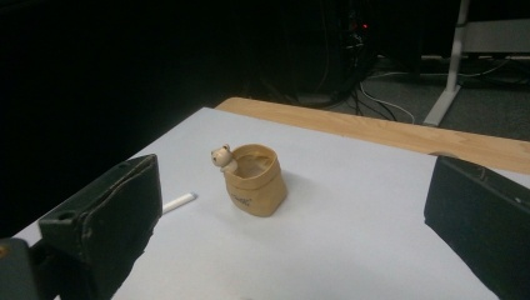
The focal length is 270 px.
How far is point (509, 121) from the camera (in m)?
1.27
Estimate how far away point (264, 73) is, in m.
1.71
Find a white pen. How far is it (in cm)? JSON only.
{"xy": [190, 196], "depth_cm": 43.5}
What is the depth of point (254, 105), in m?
0.70
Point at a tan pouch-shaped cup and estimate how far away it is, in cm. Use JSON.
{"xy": [256, 188], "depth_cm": 34.3}
